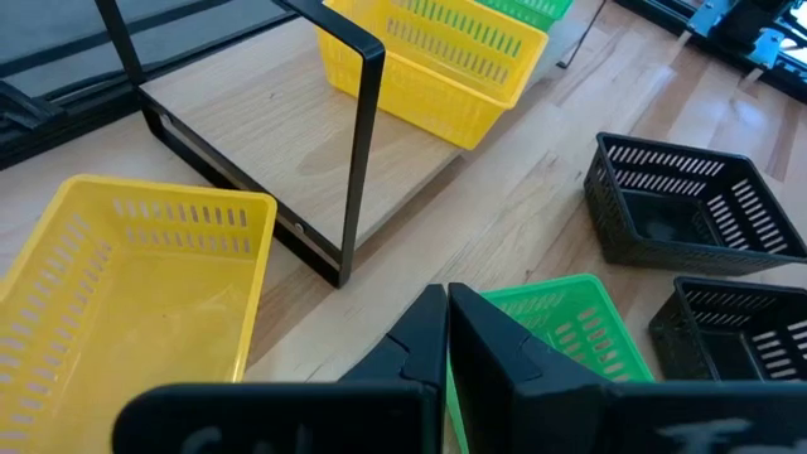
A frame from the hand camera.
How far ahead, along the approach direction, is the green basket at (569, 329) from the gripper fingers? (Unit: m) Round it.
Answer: It's 0.14 metres.
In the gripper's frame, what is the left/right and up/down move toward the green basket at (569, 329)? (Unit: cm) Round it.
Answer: It's 10 centimetres to the right and 10 centimetres down.
